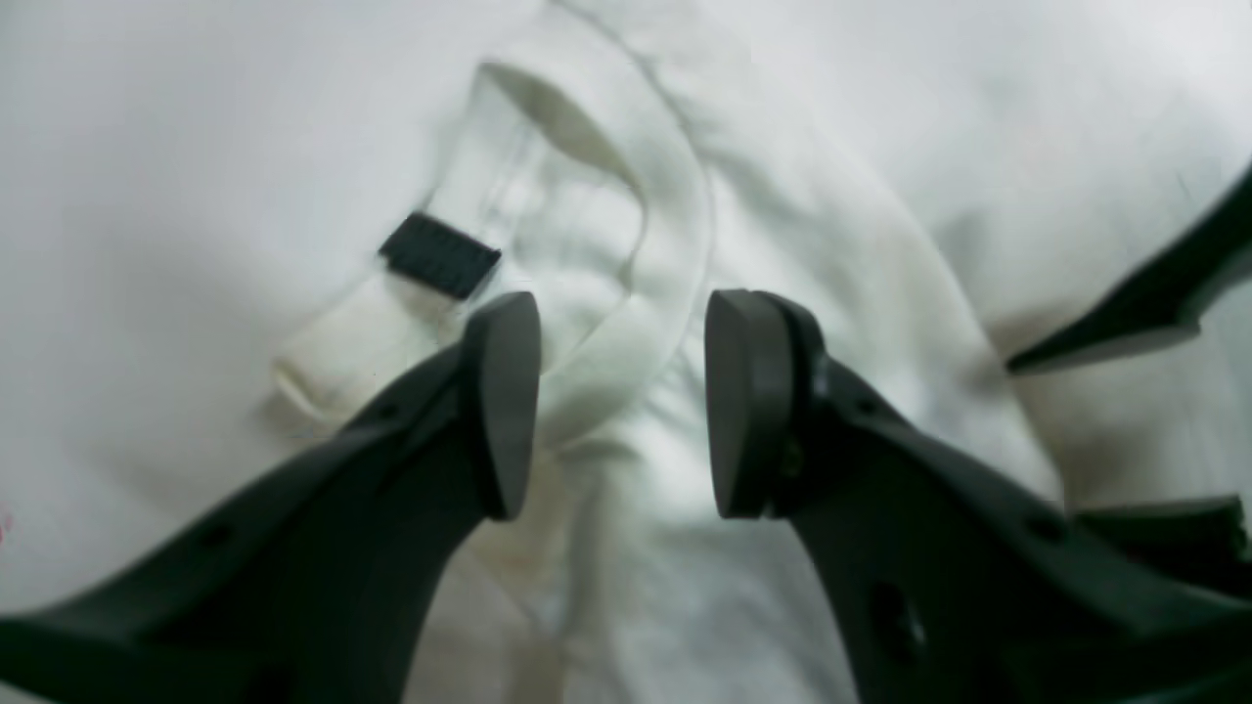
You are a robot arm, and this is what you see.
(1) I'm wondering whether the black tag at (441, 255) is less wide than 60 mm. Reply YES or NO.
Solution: YES
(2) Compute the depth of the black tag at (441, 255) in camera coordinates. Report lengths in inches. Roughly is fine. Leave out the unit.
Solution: 8
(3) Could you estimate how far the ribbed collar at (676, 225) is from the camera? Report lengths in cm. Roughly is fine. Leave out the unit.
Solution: 20
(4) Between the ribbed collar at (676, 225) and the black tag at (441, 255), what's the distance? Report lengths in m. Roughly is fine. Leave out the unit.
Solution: 0.09
